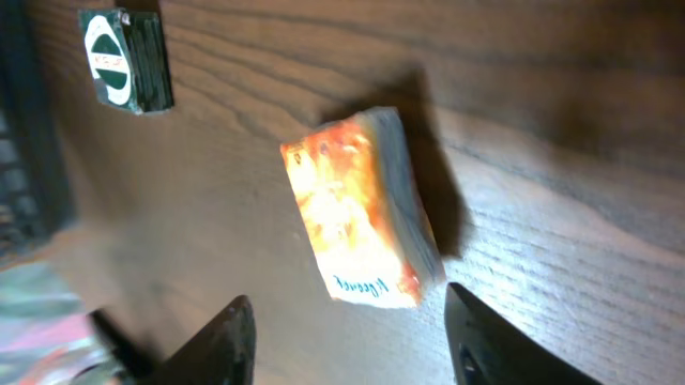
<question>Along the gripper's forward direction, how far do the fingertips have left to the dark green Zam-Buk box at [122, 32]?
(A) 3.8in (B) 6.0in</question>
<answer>(B) 6.0in</answer>
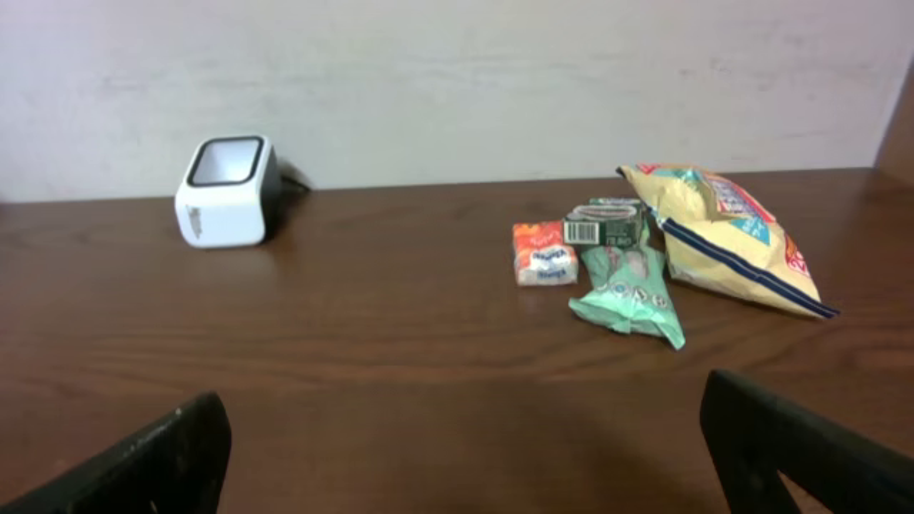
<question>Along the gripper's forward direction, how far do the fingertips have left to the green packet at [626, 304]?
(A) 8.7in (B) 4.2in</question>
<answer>(A) 8.7in</answer>
